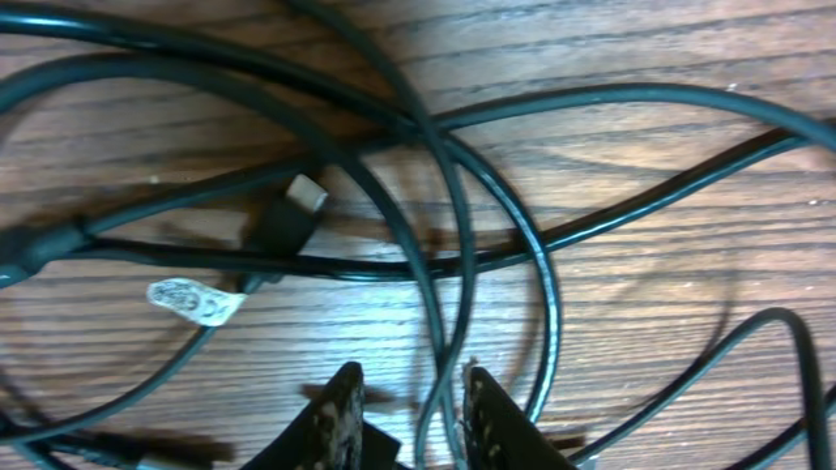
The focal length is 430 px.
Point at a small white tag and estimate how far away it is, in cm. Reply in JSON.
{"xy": [193, 300], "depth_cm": 9.8}
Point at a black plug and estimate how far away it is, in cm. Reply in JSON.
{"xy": [281, 226], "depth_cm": 9.9}
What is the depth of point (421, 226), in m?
0.108
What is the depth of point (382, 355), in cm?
12.6
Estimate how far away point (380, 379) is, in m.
0.130
